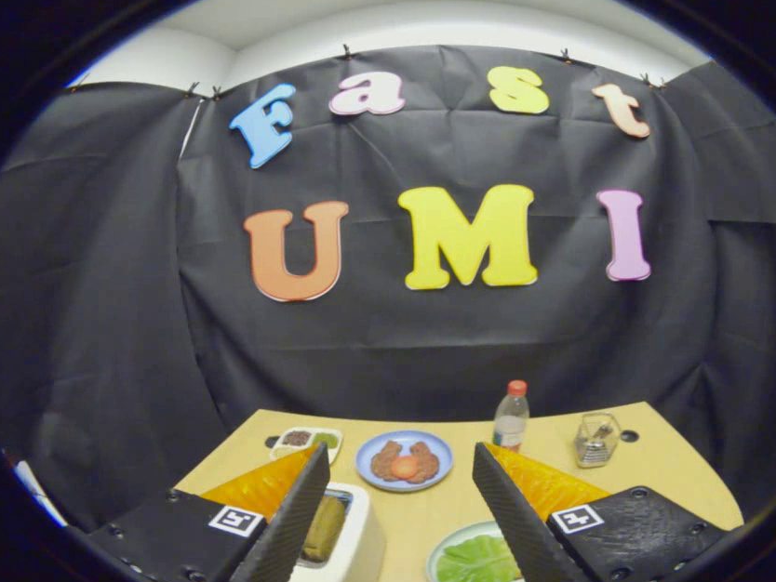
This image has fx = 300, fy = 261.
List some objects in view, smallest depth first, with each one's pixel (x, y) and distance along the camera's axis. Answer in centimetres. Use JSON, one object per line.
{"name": "clear glass cup", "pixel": [596, 438], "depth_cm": 47.2}
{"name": "clear plastic bottle", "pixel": [512, 416], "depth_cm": 48.8}
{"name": "brown meat", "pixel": [428, 463], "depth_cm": 55.1}
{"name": "brown meat", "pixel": [381, 463], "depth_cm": 56.0}
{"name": "blue plate", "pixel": [407, 438], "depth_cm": 65.1}
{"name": "colorful foam letter", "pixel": [628, 262], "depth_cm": 68.5}
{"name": "colorful foam letter", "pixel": [257, 123], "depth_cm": 69.1}
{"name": "colorful foam letter", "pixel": [499, 226], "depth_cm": 74.7}
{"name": "colorful foam letter", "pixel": [271, 275], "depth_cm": 81.8}

